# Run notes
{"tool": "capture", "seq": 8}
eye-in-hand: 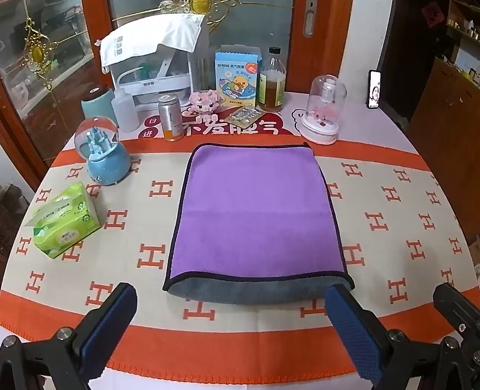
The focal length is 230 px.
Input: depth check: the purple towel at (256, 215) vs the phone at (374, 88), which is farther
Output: The phone
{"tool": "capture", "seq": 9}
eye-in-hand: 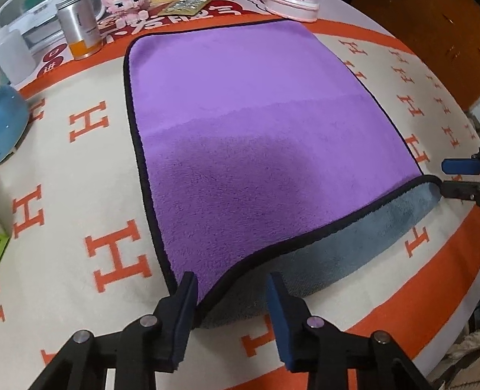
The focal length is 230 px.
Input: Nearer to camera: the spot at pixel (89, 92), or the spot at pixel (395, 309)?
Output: The spot at pixel (395, 309)
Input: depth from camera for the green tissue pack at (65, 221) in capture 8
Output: 12.5 inches
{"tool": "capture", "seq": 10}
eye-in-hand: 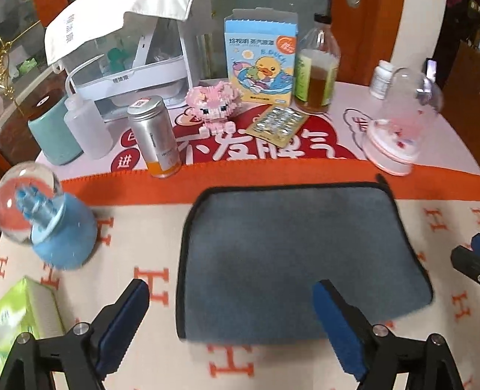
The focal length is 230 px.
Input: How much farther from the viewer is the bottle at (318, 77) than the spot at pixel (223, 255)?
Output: 4.1 inches
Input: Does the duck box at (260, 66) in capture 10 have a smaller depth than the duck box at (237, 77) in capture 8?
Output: Yes
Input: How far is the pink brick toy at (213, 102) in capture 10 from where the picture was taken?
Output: 13.1 inches
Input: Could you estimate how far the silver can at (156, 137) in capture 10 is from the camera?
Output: 10.7 inches
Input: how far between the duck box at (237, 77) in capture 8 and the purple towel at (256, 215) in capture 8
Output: 16.8 inches
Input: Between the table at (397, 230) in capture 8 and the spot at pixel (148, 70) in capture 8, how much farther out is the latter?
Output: 7.4 inches
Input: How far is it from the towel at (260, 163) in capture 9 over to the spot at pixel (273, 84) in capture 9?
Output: 4.2 inches
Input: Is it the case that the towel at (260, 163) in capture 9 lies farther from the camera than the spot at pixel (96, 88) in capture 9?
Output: No
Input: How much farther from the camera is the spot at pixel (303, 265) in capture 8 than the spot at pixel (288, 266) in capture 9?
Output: 8.2 inches
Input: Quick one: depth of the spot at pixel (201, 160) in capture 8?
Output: 19.2 inches
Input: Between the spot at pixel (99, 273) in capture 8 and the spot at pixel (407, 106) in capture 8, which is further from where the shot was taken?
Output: The spot at pixel (407, 106) in capture 8
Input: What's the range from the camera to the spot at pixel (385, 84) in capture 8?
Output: 101.9 inches
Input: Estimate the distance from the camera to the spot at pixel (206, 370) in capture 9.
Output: 4.8 inches
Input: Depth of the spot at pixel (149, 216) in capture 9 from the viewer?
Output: 6.2 inches
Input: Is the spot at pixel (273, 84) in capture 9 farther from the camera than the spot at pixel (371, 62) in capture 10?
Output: No
